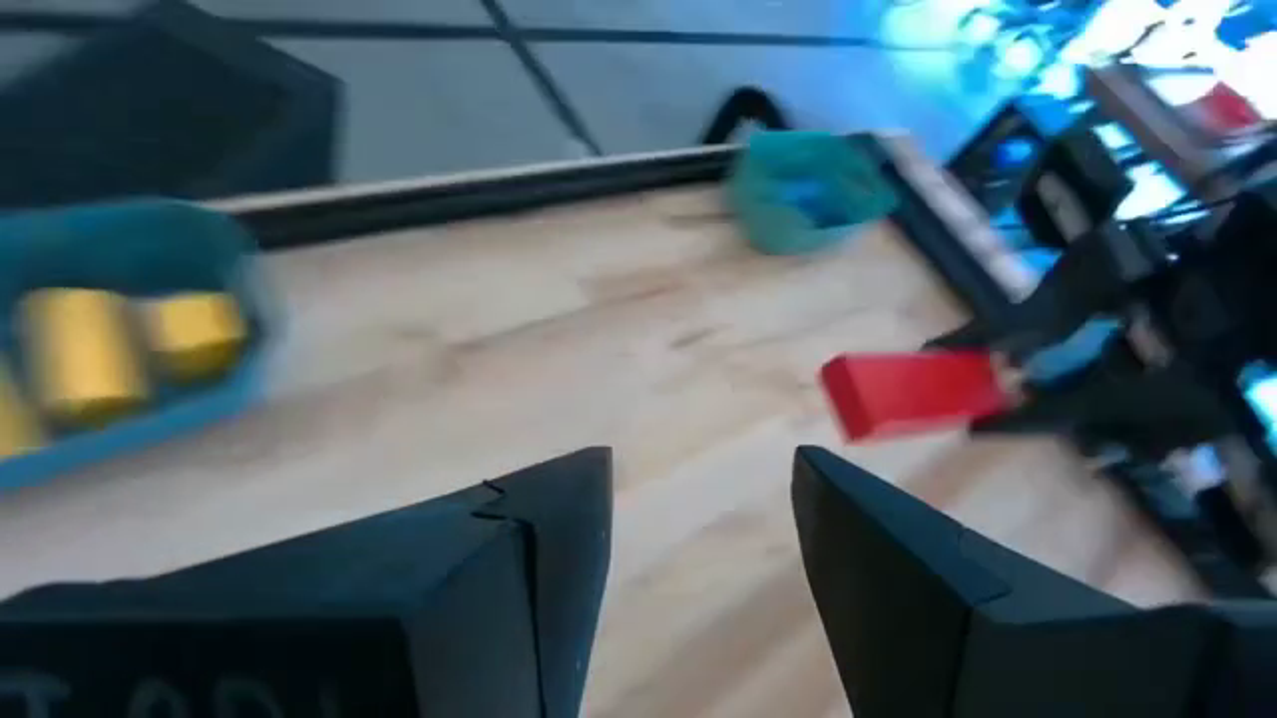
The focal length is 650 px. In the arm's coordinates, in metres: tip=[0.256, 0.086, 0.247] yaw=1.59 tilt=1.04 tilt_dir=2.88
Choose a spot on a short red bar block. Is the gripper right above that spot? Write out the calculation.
Short red bar block: at (920, 391)
Spot straight below the gripper: (429, 705)
Error right in the picture ≈ 0.123 m
Error up in the picture ≈ 0.081 m
Picture right, in the arm's axes = (cos(yaw), sin(yaw)) = (cos(1.59), sin(1.59)) = (-0.019, 1.000)
Picture up, in the arm's axes = (-sin(yaw), cos(yaw)) = (-1.000, -0.019)
Move = error right · picture right + error up · picture up = 0.123 · (-0.019, 1.000) + 0.081 · (-1.000, -0.019) = (-0.083, 0.121) m
Target = tip + move = (0.256, 0.086) + (-0.083, 0.121) = (0.173, 0.207) m
Length of the move = √((-0.083)² + 0.121²) = 0.147 m
Lined up (within 0.02 m)? 0.147 ≥ 0.02, so no
